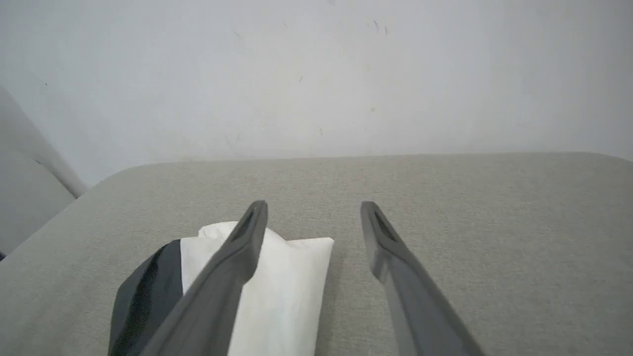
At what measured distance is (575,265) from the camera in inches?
8.85

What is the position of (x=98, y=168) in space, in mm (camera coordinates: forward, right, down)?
(845, -769, -31)

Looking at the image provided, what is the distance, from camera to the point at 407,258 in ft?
0.256

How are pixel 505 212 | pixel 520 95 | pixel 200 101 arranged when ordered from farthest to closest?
pixel 200 101 → pixel 520 95 → pixel 505 212

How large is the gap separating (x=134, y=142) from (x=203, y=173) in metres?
0.427

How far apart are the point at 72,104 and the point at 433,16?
950 mm

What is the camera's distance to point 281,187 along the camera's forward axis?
0.397m

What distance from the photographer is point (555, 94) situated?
46.8 centimetres

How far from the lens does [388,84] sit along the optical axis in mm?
514

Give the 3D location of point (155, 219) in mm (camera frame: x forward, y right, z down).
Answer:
(374, -247, 65)

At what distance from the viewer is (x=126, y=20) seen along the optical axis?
51.1cm

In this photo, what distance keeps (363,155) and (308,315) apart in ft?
1.537

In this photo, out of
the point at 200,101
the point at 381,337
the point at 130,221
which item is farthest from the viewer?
the point at 200,101

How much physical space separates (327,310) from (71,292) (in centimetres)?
31.7

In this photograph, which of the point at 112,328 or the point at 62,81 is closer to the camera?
the point at 112,328

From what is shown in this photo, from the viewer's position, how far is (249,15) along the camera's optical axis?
47.3 centimetres

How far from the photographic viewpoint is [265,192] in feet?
1.278

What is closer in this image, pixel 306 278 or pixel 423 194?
pixel 306 278

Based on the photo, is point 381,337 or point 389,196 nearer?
point 381,337

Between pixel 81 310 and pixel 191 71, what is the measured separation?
0.500 m

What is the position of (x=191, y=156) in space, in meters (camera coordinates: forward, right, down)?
(0.729, -0.372, -0.063)

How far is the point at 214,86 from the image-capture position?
0.577 m

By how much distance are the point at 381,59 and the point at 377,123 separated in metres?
0.139
